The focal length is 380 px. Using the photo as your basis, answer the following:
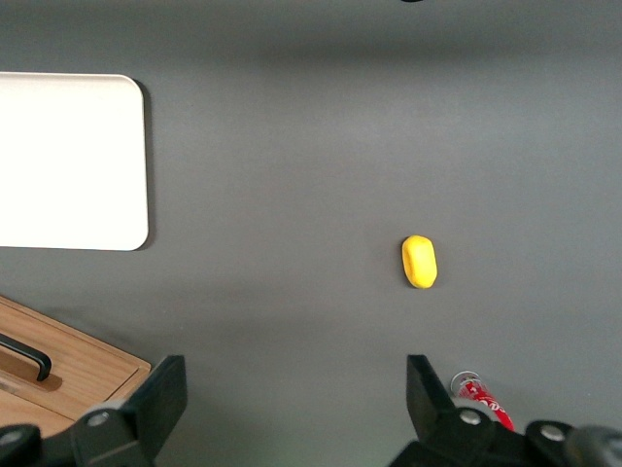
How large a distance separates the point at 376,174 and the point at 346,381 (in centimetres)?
34.6

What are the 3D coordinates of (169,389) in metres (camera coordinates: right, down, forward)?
(-0.049, 0.052, 0.124)

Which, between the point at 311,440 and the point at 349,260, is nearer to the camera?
the point at 349,260

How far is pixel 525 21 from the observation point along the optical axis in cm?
54.5

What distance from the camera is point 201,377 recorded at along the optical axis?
627mm

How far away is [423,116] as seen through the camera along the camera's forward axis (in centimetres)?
56.4

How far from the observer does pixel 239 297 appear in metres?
0.606

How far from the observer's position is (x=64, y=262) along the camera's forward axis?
600 millimetres

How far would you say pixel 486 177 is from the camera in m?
0.577

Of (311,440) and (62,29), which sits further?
(311,440)

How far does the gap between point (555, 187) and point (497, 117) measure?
5.67 inches

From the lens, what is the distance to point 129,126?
0.567 m

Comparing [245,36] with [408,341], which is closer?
[245,36]

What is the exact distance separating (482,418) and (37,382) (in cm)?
57.8

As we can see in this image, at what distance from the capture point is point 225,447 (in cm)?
64.6

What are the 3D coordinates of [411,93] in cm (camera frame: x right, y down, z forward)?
(14.4, -21.0, 56.0)

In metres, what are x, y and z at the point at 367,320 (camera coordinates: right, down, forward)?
(0.086, 0.141, 0.611)

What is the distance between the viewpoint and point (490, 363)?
0.621 meters

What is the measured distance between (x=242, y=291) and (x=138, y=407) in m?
0.505

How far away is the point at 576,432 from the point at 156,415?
115 mm

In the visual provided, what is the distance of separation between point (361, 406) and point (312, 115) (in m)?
0.483
